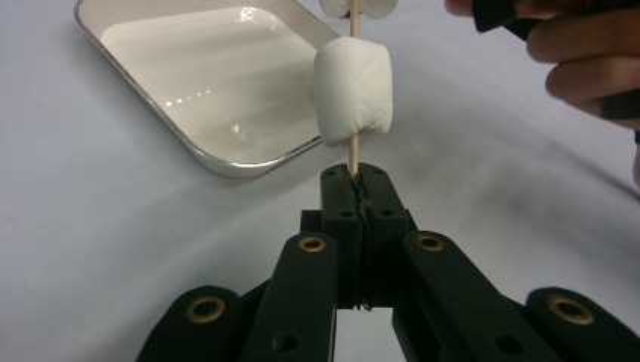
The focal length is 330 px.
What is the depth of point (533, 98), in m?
0.339
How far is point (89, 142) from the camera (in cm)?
15.1
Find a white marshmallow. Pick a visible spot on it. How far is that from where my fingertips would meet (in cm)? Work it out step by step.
Where the fingertips would meet: at (348, 203), depth ≈ 11.4 cm
White marshmallow: at (352, 74), depth ≈ 9.6 cm
Ahead = object depth − fingertip depth = 9.6 − 11.4 = -1.8 cm
Right of the fingertips ≈ 0.0 cm
Down from the fingertips ≈ -3.9 cm
Distance = √(ahead² + right² + down²) = √((-1.8)² + 0.0² + (-3.9)²) = 4.3 cm
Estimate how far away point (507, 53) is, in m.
0.392
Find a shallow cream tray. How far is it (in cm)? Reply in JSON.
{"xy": [212, 56], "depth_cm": 21.3}
